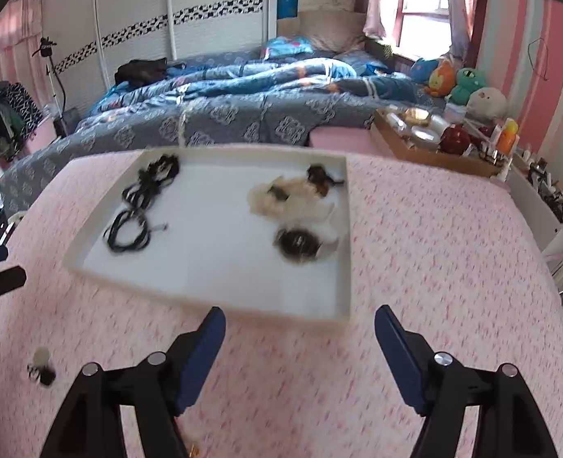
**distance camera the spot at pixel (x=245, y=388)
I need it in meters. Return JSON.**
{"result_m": 0.170}

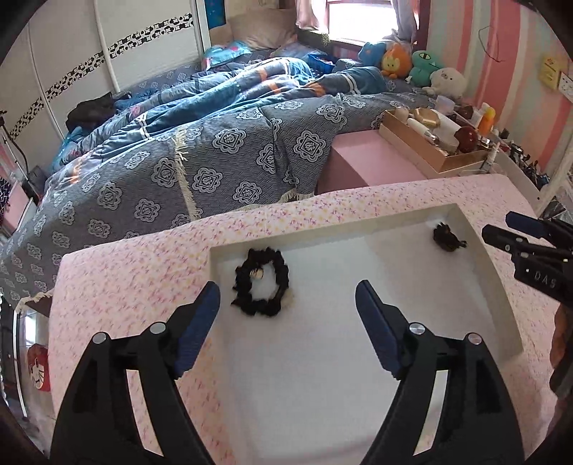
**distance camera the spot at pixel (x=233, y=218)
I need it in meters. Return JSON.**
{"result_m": 0.281}

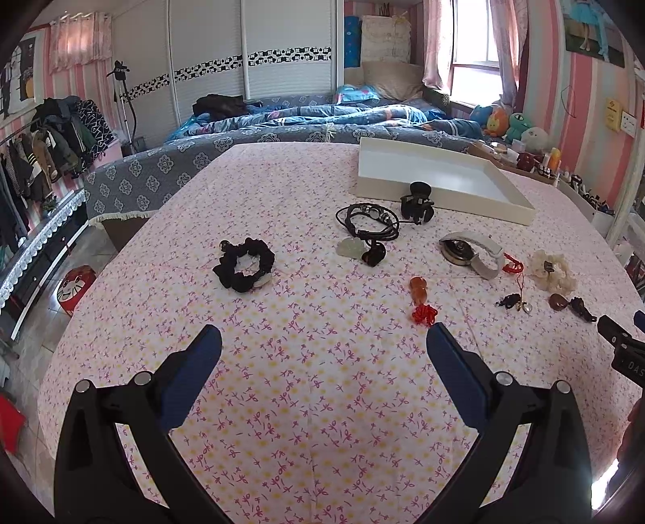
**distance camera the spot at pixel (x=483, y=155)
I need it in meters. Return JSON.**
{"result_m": 0.683}

